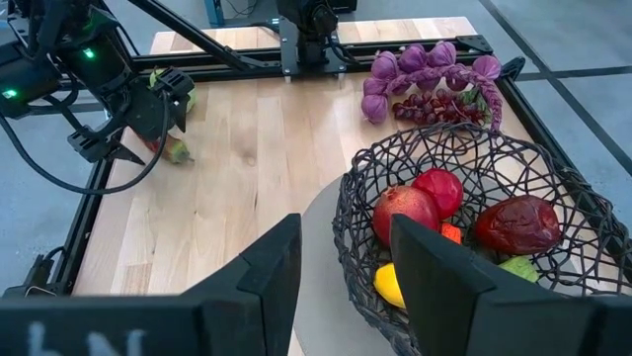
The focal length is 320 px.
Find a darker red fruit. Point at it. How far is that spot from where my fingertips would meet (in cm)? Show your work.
Where the fingertips would meet: pixel (345, 230), depth ≈ 10.9 cm
Darker red fruit: pixel (521, 224), depth ≈ 36.8 cm
Ahead = object depth - fingertip depth = 36.8 - 10.9 = 25.9 cm
Right of the fingertips ≈ 23.1 cm
Down from the fingertips ≈ 3.8 cm
Straight-line distance = sqrt(ahead^2 + right^2 + down^2) = sqrt(25.9^2 + 23.1^2 + 3.8^2) = 34.9 cm
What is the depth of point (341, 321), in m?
0.38
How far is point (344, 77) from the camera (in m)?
0.65
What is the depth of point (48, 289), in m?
0.37
